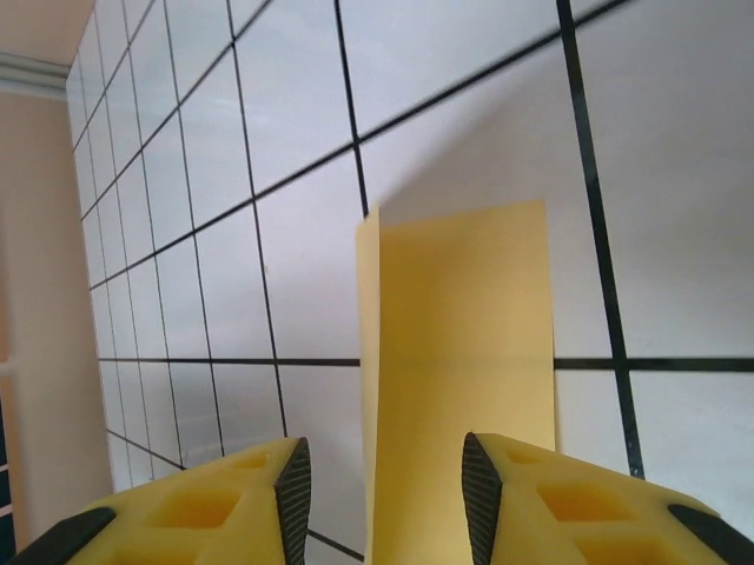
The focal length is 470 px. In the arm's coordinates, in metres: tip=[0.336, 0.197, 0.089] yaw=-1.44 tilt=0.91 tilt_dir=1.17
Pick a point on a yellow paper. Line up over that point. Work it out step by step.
Yellow paper: at (456, 308)
Going straight down, the gripper lands at: (573, 385)
Offset right in the picture ≈ -0.046 m
Offset up in the picture ≈ 0.022 m
Picture right, in the arm's axes = (cos(yaw), sin(yaw)) = (cos(-1.44), sin(-1.44)) = (0.130, -0.991)
Picture up, in the arm's axes = (-sin(yaw), cos(yaw)) = (0.991, 0.130)
Move = offset right · picture right + offset up · picture up = -0.046 · (0.130, -0.991) + 0.022 · (0.991, 0.130) = (0.016, 0.048) m
Goal = tip + move = (0.336, 0.197) + (0.016, 0.048) = (0.352, 0.245) m
Length of the move = √(0.016² + 0.048²) = 0.051 m
Lined up to begin with (within 0.02 m)? 0.051 ≥ 0.02, so no
